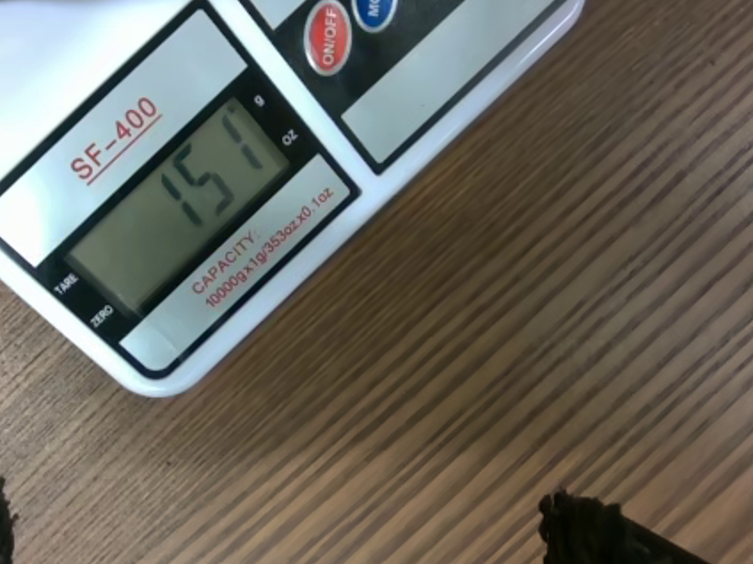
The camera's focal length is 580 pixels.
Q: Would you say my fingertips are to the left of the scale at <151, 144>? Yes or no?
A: No
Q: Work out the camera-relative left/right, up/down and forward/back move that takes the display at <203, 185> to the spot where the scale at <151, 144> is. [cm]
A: left: 1.0, up: 0.8, back: 0.5
